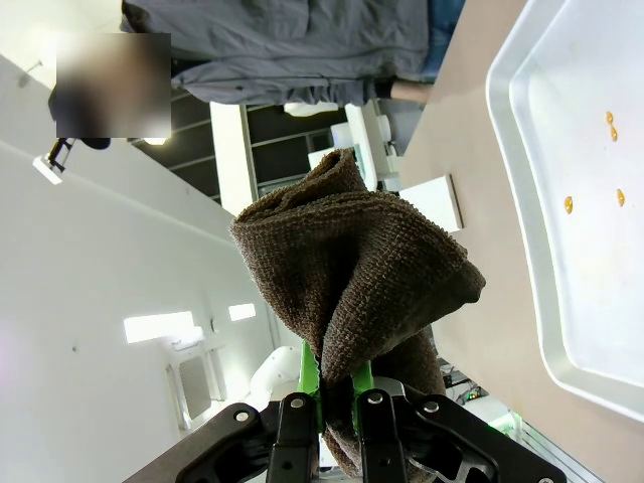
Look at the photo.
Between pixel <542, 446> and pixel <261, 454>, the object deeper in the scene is pixel <542, 446>.
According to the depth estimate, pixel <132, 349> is 221.5 centimetres from the camera.
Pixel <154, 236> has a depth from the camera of 287.6 centimetres.
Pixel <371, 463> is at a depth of 7.5 centimetres.
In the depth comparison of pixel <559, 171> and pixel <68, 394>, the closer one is pixel <559, 171>.
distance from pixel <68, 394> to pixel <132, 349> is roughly 70.7 centimetres
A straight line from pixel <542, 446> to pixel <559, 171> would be 63.5 centimetres long.
